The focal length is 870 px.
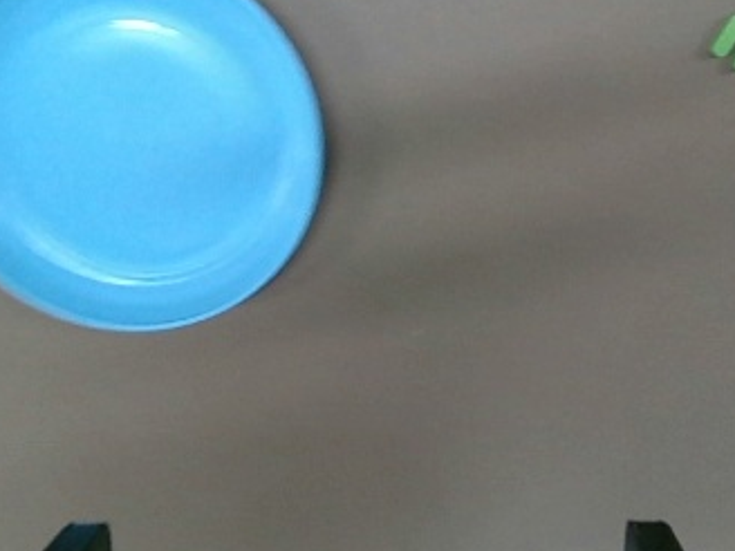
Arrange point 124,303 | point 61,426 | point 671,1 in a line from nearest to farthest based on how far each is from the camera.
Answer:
point 671,1 → point 124,303 → point 61,426

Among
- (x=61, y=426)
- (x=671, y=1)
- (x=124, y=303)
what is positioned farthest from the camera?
(x=61, y=426)

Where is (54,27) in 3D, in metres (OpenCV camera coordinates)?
(-0.154, -0.122, 0.430)

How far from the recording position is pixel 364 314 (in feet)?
1.60

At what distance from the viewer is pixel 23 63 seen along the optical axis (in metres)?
0.44

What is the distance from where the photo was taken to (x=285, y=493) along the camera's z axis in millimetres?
529

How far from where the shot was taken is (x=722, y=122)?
1.449 feet

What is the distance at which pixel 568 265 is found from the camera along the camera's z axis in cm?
47.3

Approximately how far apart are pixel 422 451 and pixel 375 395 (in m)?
0.05

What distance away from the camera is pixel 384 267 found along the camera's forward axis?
0.48 metres

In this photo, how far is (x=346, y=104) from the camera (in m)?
0.45

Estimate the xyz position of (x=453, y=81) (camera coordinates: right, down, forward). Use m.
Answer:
(0.045, -0.100, 0.439)

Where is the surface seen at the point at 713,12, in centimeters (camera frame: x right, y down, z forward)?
(17.6, -13.4, 42.2)

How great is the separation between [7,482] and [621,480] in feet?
1.19

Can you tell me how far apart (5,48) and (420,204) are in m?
0.22

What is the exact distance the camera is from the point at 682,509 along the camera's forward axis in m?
0.53

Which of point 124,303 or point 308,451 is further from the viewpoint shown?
point 308,451

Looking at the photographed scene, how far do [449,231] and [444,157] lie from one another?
0.134ft

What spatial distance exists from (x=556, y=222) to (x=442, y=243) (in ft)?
0.21

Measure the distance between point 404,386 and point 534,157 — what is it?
15.0 cm

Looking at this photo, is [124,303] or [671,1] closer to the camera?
[671,1]

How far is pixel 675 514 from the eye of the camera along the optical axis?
529 mm

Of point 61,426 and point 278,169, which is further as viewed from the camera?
point 61,426
